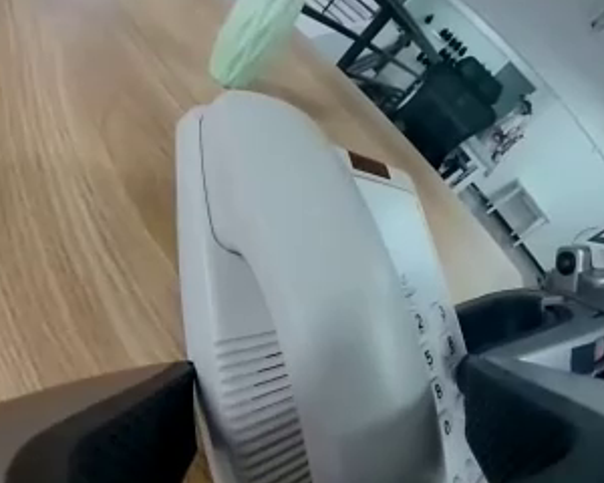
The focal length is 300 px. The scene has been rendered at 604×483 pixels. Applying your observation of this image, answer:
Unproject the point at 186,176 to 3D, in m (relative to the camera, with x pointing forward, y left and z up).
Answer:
(0.103, 0.041, 0.022)

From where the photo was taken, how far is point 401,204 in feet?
0.596

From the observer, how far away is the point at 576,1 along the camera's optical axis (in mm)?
2564

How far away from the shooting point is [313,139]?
102 millimetres

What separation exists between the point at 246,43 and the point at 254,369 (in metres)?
0.262

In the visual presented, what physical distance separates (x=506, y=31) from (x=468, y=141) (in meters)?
3.784

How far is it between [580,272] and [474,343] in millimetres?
94

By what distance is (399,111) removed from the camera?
5.968 feet

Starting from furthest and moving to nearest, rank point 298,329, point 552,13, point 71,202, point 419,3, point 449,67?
point 419,3, point 552,13, point 449,67, point 71,202, point 298,329

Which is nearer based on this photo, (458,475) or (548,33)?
(458,475)

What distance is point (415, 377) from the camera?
7.7 cm

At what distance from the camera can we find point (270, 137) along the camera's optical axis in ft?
0.309

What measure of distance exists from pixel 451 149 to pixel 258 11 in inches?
72.26

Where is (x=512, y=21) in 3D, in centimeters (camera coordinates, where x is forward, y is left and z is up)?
(340.0, -324.0, 346.5)

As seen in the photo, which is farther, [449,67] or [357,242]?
[449,67]

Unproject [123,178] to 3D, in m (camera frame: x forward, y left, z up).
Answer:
(0.156, 0.099, 0.034)

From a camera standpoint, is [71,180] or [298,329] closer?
[298,329]

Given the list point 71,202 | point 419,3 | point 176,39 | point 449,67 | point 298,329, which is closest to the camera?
point 298,329

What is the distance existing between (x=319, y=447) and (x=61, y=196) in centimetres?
15.2

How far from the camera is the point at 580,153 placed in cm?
351.3

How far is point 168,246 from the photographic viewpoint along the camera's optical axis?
15.1cm

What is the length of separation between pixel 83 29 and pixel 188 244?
252mm

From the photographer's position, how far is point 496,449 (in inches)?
2.33
